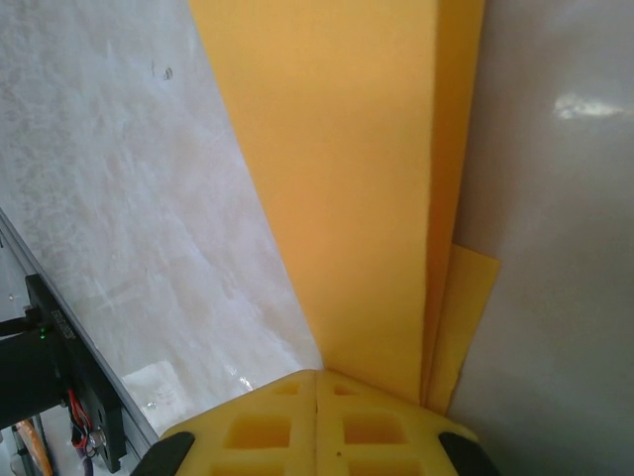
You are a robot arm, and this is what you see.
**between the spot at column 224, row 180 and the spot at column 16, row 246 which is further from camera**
spot at column 16, row 246

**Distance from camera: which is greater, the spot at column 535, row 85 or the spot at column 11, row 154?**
spot at column 11, row 154

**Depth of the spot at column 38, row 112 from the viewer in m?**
0.227

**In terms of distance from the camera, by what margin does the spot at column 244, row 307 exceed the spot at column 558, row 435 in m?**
0.054

